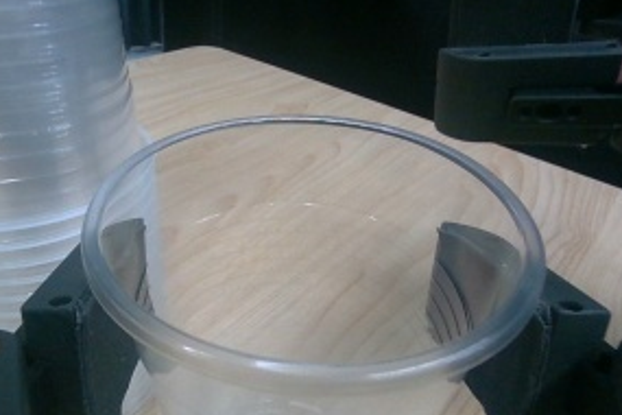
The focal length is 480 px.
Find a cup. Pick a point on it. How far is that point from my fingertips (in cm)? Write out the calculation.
Where the fingertips would meet: pixel (286, 272), depth ≈ 11.4 cm
Cup: pixel (308, 195), depth ≈ 14.0 cm
Ahead = object depth - fingertip depth = 14.0 - 11.4 = 2.6 cm
Right of the fingertips ≈ 0.9 cm
Down from the fingertips ≈ -2.1 cm
Distance = √(ahead² + right² + down²) = √(2.6² + 0.9² + (-2.1)²) = 3.5 cm
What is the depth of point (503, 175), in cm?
34.7
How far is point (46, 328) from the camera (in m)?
0.073
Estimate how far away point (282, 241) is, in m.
0.154
